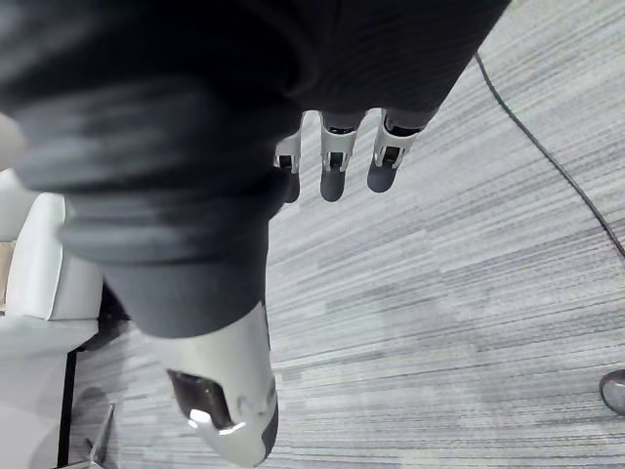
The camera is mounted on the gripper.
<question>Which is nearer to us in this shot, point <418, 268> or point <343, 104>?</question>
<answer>point <343, 104></answer>
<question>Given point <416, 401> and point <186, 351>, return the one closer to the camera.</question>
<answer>point <186, 351></answer>
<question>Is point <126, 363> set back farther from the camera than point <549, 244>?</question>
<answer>yes</answer>
